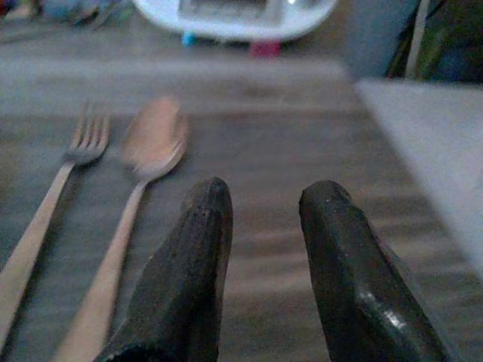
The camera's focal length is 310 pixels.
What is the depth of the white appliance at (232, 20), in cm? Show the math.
True size: about 20.2 cm
Opposite edges: (150, 20), (323, 20)
Size in the image = 323 - 150 = 173 px
Depth = focal length * true size / size in the image = 310 * 20.2 / 173 = 36.2 cm
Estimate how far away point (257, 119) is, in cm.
24.5
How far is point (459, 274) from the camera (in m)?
0.148
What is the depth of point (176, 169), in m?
0.188
